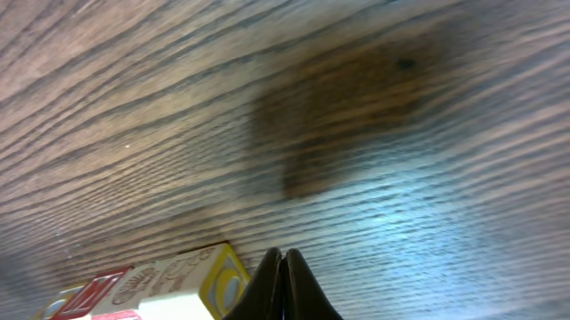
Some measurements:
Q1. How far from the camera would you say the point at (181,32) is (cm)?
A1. 9.5 cm

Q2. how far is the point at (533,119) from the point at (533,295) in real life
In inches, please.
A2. 2.7 in

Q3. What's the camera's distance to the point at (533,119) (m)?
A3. 0.084 m

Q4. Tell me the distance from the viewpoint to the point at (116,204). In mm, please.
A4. 133 mm

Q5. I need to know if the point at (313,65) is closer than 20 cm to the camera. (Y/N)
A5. Y

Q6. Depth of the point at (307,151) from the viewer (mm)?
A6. 103 mm

